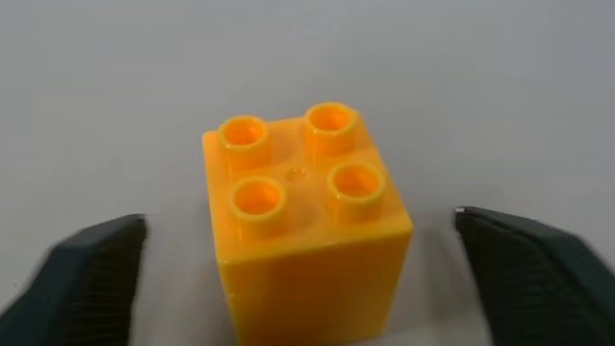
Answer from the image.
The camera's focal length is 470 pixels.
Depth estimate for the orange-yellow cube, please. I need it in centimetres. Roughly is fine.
8
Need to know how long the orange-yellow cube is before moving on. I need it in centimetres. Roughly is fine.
5
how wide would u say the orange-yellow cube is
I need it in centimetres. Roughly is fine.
3
